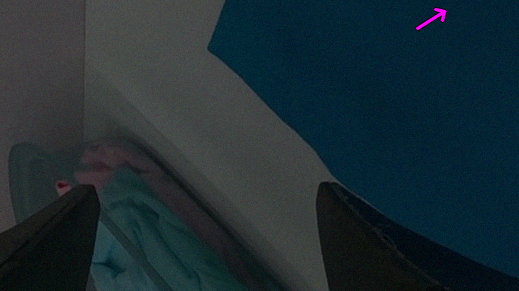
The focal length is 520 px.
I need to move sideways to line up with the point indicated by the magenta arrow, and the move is 8.3 cm to the right.
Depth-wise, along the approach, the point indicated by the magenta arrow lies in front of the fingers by 6.4 cm.
